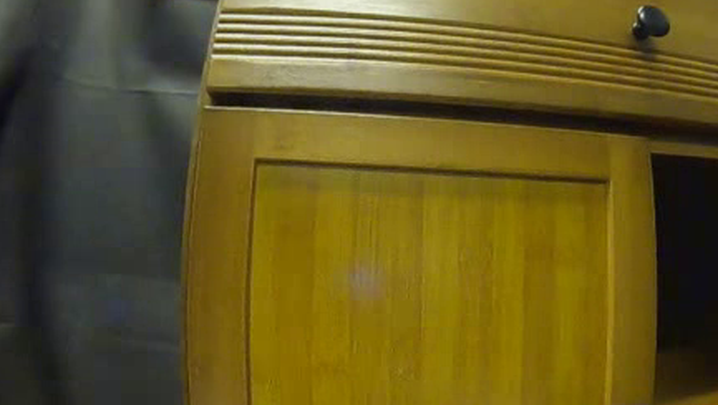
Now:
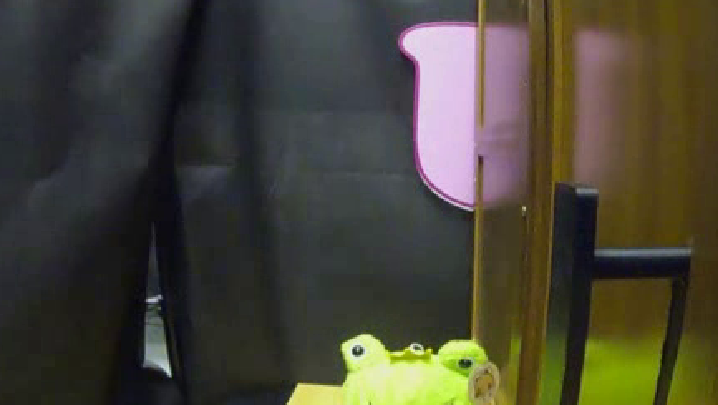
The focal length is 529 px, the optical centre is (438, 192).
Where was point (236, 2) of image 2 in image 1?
[29, 147]
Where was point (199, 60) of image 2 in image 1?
out of view
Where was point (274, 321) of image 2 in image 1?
out of view
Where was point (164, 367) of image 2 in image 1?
out of view
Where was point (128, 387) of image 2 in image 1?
out of view
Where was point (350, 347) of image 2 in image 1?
out of view
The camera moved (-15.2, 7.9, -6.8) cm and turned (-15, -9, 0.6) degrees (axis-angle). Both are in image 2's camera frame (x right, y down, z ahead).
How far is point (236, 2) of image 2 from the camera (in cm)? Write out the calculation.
Same point in image 1: (29, 147)
Lens distortion: too large to triangulate
Depth ≈ 59.9 cm
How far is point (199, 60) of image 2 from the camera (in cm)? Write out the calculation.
Same point in image 1: out of view, so can't triangulate
Depth ≈ 56.7 cm
